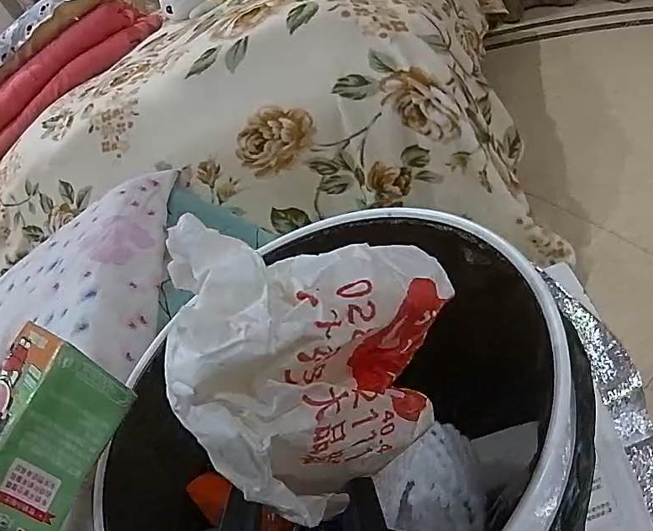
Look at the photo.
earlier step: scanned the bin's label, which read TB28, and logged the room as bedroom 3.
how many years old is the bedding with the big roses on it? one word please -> unknown
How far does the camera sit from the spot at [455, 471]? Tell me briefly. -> Looks like 0.188 m.
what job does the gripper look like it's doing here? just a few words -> putting trash in a bin
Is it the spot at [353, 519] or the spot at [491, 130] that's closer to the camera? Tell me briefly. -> The spot at [353, 519], by the look of it.
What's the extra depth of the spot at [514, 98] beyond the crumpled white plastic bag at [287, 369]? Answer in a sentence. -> The spot at [514, 98] sits 1.119 m further back.
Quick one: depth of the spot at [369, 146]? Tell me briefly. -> Maybe 0.815 m.
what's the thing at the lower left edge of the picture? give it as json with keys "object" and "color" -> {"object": "box", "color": "green"}
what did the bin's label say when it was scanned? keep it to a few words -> it said TB28
